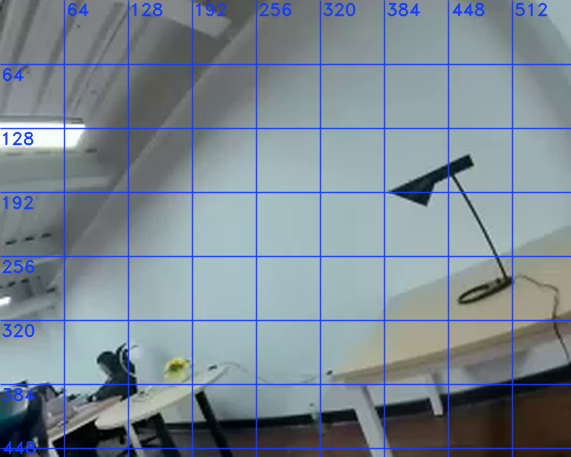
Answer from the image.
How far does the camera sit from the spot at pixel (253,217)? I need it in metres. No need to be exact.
Approximately 2.7 m.

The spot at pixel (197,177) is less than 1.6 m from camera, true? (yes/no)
No.

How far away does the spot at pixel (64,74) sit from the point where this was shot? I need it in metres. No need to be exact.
Approximately 2.2 m.

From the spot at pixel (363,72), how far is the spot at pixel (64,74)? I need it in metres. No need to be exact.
Approximately 2.3 m.

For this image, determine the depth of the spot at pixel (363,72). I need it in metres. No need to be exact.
Approximately 2.2 m.

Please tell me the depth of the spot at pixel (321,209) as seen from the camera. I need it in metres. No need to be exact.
Approximately 2.4 m.

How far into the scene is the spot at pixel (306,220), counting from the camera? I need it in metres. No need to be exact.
Approximately 2.5 m.

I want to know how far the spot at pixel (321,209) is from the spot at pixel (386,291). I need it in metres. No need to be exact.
Approximately 0.7 m.

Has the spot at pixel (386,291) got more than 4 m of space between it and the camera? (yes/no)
No.

